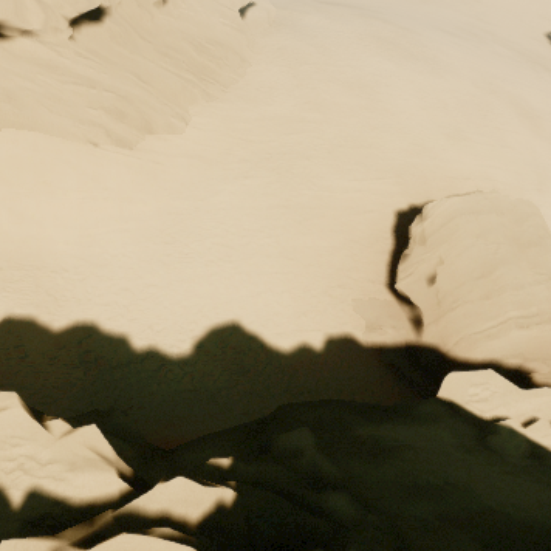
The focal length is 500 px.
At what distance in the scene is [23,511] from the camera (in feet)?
21.3

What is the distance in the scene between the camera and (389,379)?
24.6 meters

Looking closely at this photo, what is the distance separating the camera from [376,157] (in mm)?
32414

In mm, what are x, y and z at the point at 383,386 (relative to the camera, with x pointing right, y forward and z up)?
(4722, 24311, -5037)

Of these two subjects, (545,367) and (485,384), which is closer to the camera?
(485,384)

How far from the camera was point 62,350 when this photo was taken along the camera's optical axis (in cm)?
2006

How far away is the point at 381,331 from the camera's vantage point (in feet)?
83.5

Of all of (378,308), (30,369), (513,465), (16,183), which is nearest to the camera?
(513,465)

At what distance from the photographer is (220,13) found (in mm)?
32690

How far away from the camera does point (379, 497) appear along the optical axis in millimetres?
11296

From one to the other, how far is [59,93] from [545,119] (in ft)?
136

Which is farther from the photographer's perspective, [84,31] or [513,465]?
[84,31]

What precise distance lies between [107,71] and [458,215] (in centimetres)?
1947

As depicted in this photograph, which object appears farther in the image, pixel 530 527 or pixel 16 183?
pixel 16 183

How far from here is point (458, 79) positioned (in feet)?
144

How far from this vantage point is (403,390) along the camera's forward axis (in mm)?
24527

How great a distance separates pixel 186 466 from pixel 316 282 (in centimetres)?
1579

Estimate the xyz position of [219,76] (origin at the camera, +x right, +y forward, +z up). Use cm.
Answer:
(-381, 3155, 1304)

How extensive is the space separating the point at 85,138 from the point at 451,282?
19107 millimetres

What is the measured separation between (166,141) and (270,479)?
21733 mm

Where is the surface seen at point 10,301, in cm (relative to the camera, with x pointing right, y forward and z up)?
(-1163, 2014, -112)

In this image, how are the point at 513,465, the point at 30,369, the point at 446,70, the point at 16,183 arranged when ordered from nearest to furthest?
the point at 513,465, the point at 30,369, the point at 16,183, the point at 446,70

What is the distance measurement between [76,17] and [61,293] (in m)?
14.3
